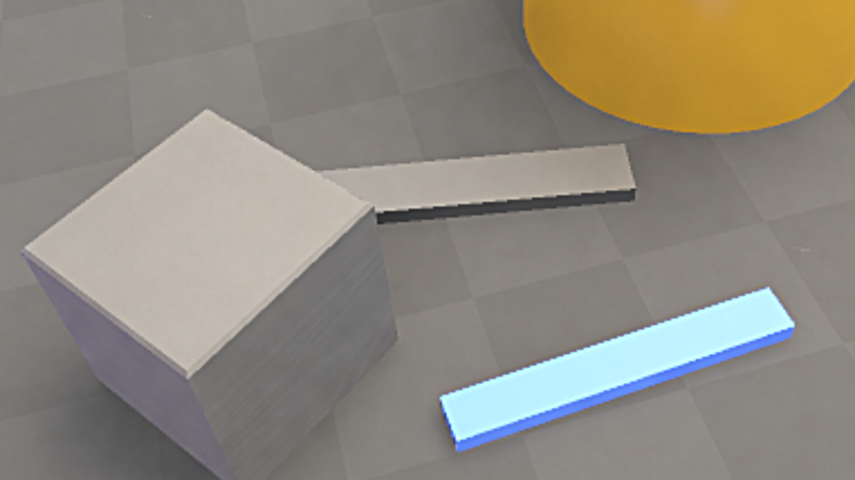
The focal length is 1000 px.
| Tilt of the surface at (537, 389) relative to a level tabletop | 0° |
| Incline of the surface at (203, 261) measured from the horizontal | 0° |
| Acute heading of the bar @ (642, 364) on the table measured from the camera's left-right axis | 18° |
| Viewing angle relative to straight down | 40° |
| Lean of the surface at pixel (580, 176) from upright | 90° |
